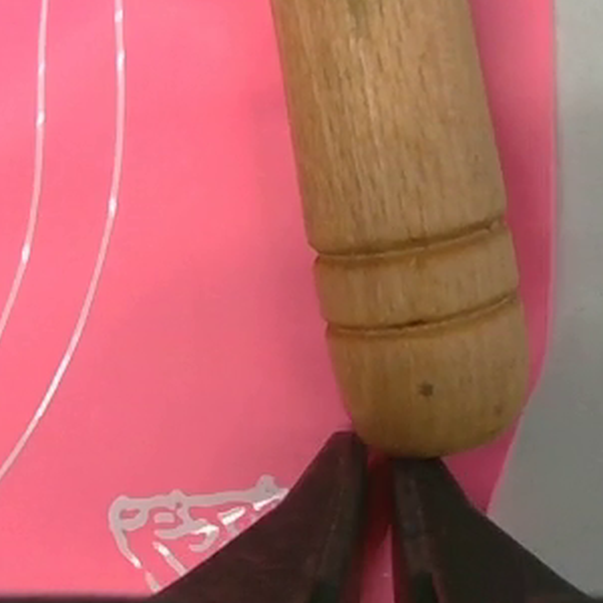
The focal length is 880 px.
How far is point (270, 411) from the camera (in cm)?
14.7
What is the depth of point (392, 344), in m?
0.121
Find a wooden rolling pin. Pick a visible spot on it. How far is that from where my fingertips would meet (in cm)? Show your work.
Where the fingertips would meet: at (375, 453), depth ≈ 14.9 cm
Wooden rolling pin: at (403, 191), depth ≈ 11.6 cm
Ahead = object depth - fingertip depth = 11.6 - 14.9 = -3.3 cm
Right of the fingertips ≈ 0.4 cm
Down from the fingertips ≈ -3.9 cm
Distance = sqrt(ahead^2 + right^2 + down^2) = sqrt((-3.3)^2 + 0.4^2 + (-3.9)^2) = 5.1 cm
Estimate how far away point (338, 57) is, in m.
0.113
